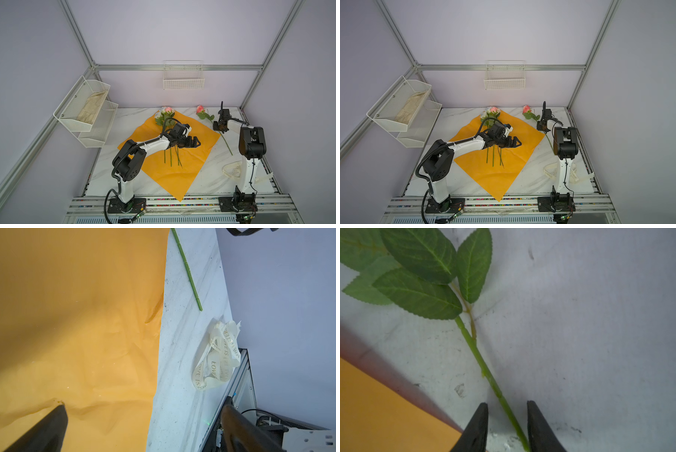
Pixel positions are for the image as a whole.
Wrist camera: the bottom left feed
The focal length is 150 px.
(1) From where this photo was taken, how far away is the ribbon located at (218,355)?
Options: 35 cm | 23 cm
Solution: 35 cm
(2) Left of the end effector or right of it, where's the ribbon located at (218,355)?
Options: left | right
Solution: right
